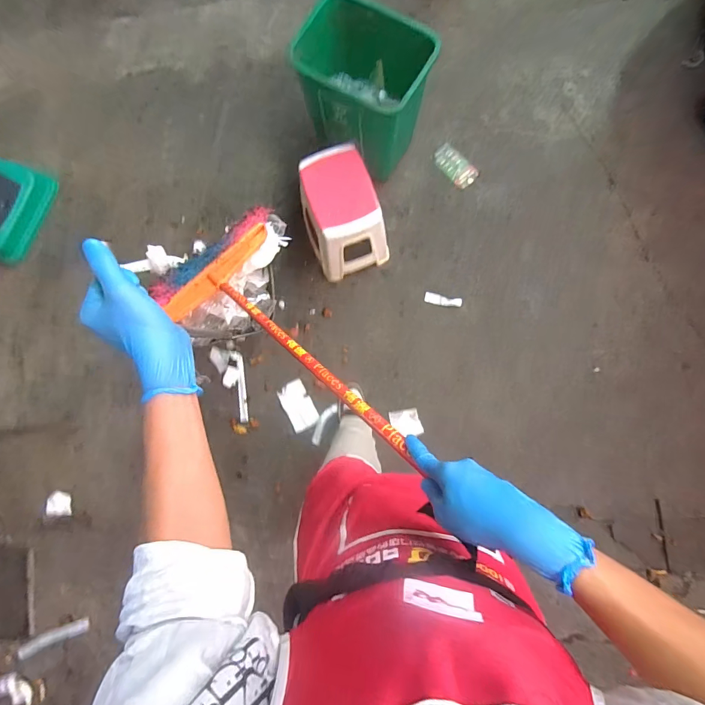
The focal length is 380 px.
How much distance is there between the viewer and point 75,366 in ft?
4.918

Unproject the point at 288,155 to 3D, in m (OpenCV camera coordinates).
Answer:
(-0.253, -0.770, 1.466)

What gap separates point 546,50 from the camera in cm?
157.0

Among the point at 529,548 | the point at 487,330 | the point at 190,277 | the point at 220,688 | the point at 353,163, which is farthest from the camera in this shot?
the point at 487,330

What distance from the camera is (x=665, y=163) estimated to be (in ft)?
5.059

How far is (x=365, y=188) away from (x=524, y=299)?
0.710m

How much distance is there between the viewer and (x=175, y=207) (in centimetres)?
154.0

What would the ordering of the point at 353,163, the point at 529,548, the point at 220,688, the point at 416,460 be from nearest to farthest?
the point at 220,688 < the point at 529,548 < the point at 416,460 < the point at 353,163

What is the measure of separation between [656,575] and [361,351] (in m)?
1.225

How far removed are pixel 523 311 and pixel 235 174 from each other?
1.265 meters

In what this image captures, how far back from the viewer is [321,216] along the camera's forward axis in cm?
120.4

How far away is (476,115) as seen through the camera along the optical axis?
1548 mm

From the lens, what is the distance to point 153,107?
1571 mm

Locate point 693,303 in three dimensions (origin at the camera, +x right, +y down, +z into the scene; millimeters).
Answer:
(1314, -191, 1486)

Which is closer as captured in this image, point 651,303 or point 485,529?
point 485,529

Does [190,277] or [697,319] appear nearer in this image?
[190,277]

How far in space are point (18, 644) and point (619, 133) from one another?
10.182 feet

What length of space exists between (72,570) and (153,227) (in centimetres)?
139.1

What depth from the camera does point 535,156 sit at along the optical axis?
1.497 metres

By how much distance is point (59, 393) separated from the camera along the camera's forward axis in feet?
4.970

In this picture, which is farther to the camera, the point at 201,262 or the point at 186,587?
the point at 201,262

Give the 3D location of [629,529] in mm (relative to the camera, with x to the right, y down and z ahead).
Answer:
(921, 585, 1294)

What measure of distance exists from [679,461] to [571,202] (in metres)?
1.007
